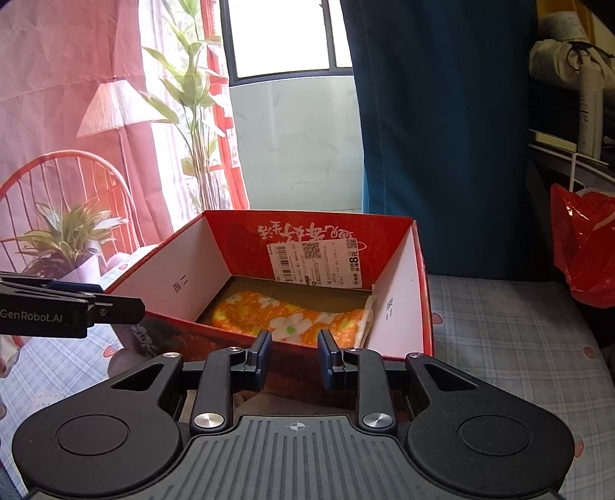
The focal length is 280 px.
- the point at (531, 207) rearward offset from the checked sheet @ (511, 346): 5.2 cm
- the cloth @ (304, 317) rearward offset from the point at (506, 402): 30.8 cm
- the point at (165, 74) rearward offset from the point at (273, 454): 56.0 cm
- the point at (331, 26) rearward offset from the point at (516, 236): 112.5 cm
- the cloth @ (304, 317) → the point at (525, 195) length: 39.3 cm
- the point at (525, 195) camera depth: 33.0 cm
